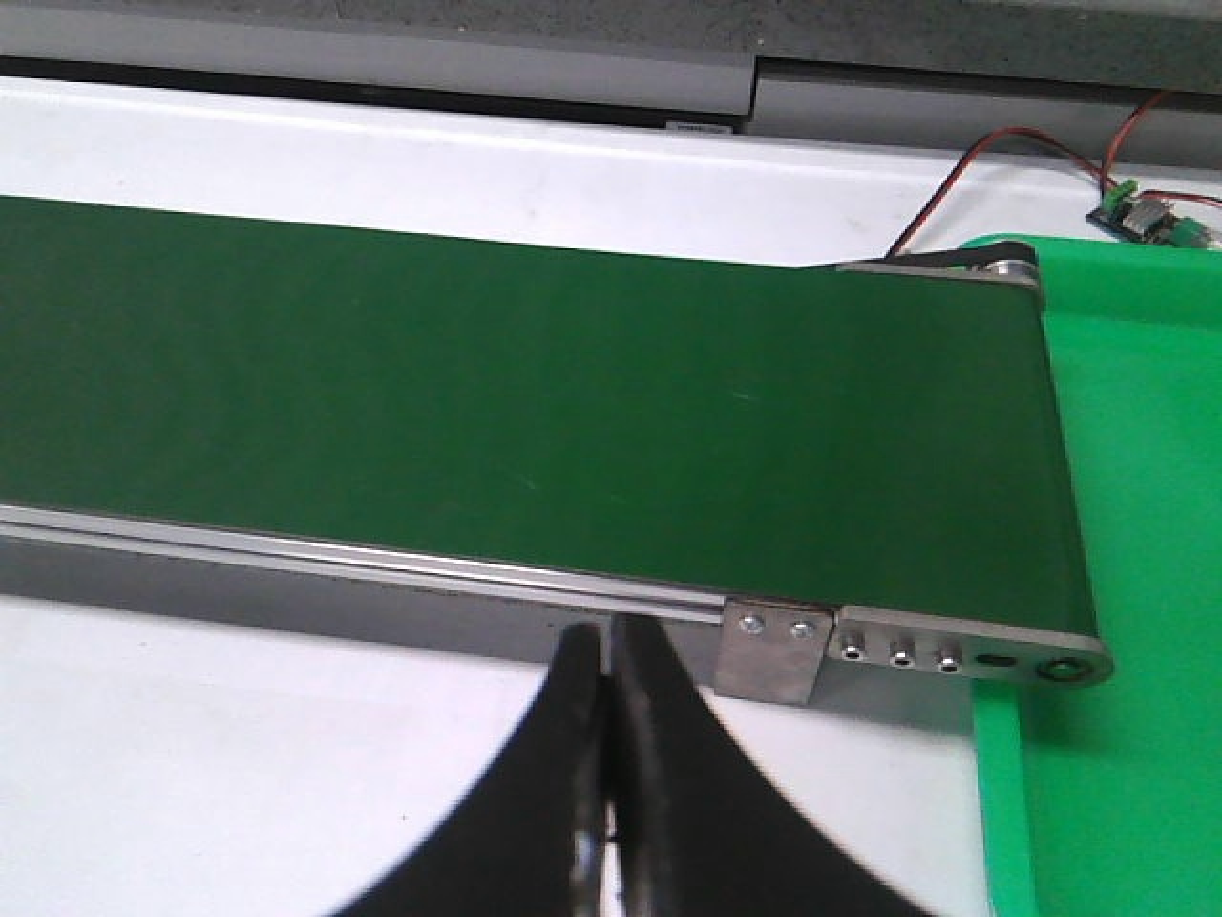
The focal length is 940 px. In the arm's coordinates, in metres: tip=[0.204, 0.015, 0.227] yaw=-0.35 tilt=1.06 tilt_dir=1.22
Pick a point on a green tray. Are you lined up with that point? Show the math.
Green tray: at (1127, 574)
Spot straight below the gripper: below the image
Offset right in the image ≈ 0.191 m
Offset up in the image ≈ 0.142 m
Image right, in the arm's axes = (cos(yaw), sin(yaw)) = (cos(-0.35), sin(-0.35)) = (0.939, -0.343)
Image up, in the arm's axes = (-sin(yaw), cos(yaw)) = (0.343, 0.939)
Move = offset right × image right + offset up × image up = 0.191 × (0.939, -0.343) + 0.142 × (0.343, 0.939) = (0.228, 0.068) m
New position = tip + move = (0.204, 0.015) + (0.228, 0.068) = (0.432, 0.083) m
Length of the move = √(0.228² + 0.068²) = 0.238 m
Lined up (within 0.02 m)? 0.238 ≥ 0.02, so no
